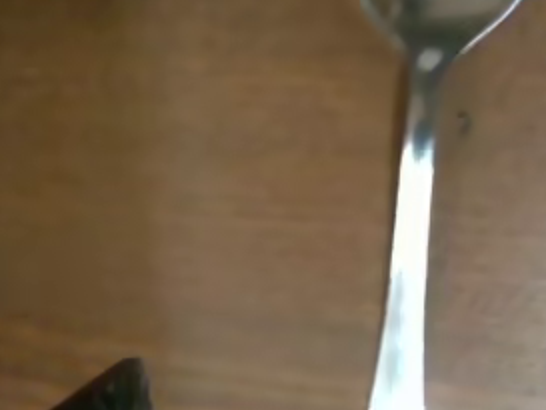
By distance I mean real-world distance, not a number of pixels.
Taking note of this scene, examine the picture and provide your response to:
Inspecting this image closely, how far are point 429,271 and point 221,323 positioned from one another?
2.31 inches

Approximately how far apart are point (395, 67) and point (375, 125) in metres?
0.014

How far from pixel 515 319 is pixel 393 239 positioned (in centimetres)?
3.6

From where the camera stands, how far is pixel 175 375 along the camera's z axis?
0.191 m

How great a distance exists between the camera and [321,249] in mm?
163

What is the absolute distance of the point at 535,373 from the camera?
158 mm

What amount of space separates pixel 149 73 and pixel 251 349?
0.077 m

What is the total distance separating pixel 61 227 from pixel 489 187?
11.3cm

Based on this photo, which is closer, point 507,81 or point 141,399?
point 141,399

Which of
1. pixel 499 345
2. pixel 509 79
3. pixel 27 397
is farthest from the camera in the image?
pixel 27 397

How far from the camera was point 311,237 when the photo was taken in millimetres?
162

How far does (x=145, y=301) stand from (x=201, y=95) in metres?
0.062

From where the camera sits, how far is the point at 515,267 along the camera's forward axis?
0.149 meters

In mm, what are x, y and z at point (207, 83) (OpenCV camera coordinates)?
(-15, -29, 155)

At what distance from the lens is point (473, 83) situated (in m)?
0.136

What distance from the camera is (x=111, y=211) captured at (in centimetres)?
17.7

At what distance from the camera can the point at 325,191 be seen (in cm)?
15.7

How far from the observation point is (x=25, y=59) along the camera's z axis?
16.8 centimetres

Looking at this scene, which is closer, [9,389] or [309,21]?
[309,21]

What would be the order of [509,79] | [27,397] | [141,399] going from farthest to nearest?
[27,397] > [509,79] > [141,399]

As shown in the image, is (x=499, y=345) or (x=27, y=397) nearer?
(x=499, y=345)

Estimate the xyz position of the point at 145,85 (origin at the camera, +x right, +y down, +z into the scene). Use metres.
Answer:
(-0.030, -0.029, 0.161)

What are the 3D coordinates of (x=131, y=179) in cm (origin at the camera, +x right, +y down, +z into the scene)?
(-3.6, -0.7, 17.2)
